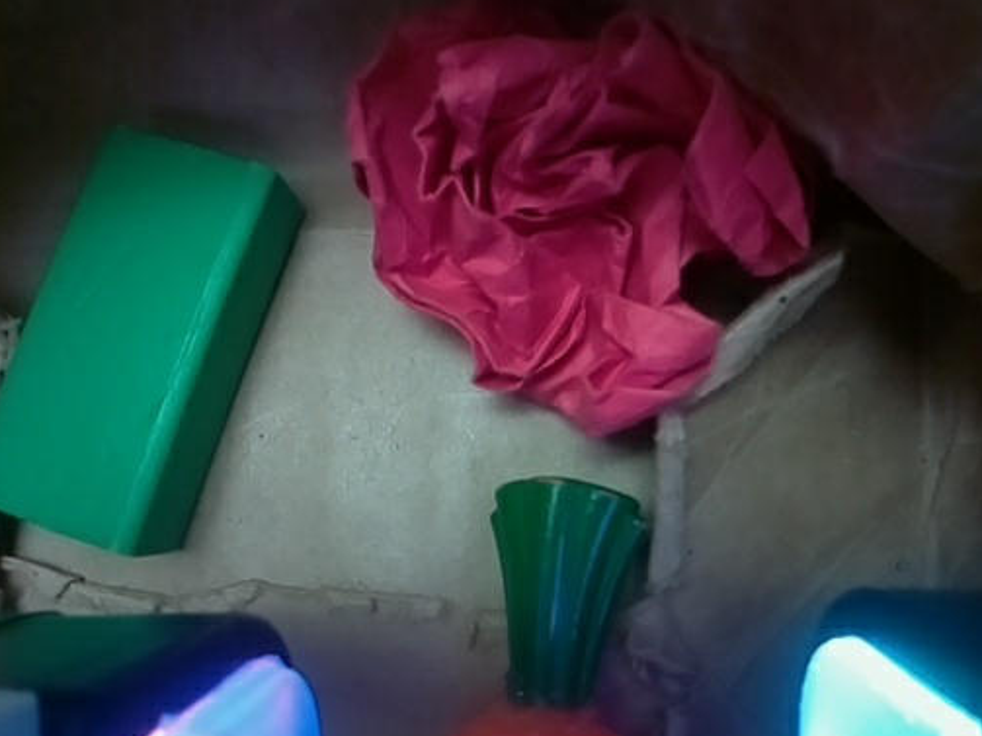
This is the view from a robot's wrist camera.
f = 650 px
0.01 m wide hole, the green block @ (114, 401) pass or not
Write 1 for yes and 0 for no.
0
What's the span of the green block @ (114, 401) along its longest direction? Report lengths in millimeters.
59 mm
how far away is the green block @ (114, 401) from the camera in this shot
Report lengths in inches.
3.5 in
